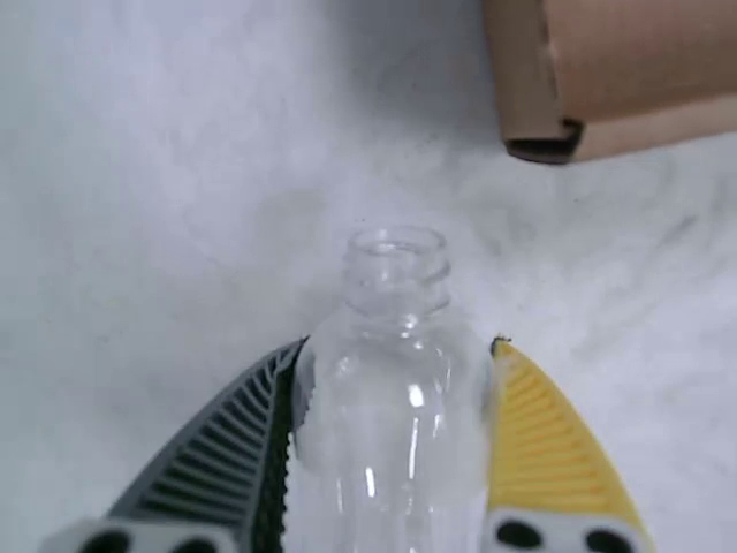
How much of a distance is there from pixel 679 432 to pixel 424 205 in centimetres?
9.7

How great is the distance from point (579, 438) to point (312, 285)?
0.258 ft

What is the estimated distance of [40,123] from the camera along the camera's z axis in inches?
5.82

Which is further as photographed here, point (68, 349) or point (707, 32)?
point (68, 349)

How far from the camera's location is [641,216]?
13.8cm

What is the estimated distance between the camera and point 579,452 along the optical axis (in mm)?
111

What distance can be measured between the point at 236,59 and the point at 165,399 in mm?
102

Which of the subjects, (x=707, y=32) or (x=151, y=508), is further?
(x=707, y=32)

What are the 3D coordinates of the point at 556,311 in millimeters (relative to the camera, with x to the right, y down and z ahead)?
(52, 10, 144)

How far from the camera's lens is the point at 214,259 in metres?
0.15

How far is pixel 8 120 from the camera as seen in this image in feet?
0.49

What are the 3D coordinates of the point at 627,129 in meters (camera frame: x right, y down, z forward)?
(0.037, -0.021, 0.074)

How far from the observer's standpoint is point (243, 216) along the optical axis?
147 millimetres

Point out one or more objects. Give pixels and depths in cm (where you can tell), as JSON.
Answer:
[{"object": "box", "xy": [553, 126], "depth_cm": 8.0}, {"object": "clear bottle", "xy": [392, 402]}]

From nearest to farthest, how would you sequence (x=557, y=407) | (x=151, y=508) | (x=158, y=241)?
(x=151, y=508)
(x=557, y=407)
(x=158, y=241)

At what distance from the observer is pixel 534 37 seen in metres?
0.08

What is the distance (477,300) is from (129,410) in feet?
0.37

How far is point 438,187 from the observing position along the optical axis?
141mm
